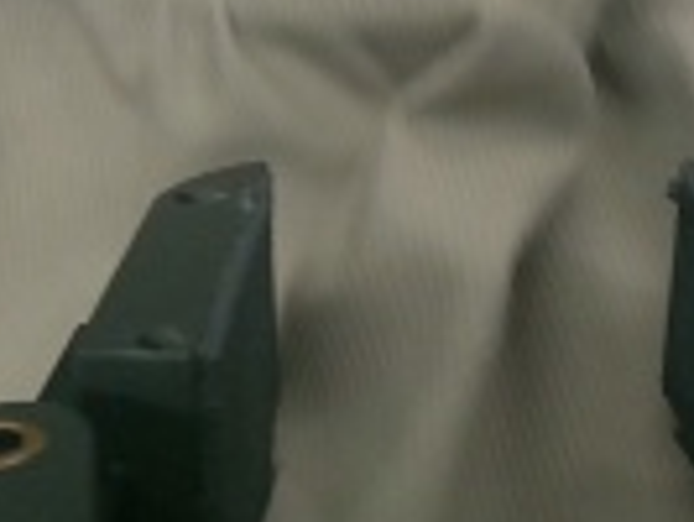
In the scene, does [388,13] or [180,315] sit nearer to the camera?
[180,315]

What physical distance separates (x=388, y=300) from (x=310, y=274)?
0.013 m

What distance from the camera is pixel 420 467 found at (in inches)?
4.07

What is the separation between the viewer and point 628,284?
4.38 inches

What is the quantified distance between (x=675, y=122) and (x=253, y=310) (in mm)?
57

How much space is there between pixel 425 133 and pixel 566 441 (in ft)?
0.136

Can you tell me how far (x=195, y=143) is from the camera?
0.464 ft

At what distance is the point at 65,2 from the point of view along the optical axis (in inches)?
6.33

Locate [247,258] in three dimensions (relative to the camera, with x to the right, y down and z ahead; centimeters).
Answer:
(-0.8, 0.0, 9.2)

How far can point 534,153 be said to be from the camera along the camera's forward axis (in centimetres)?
12.4

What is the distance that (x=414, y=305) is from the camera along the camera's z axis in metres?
0.110

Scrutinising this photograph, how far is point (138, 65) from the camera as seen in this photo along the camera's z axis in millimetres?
151

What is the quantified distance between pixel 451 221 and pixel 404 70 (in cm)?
3.0

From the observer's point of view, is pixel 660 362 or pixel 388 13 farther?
pixel 388 13

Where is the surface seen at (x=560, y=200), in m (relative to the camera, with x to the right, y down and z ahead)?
(0.023, -0.006, 0.120)

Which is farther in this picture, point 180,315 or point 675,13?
point 675,13

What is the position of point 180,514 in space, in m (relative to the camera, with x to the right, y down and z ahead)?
(-0.011, 0.017, 0.078)

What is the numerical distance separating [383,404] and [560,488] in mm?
18

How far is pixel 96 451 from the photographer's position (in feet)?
0.240

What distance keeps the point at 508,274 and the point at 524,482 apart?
2.1cm

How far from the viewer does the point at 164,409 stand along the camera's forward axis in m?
0.076
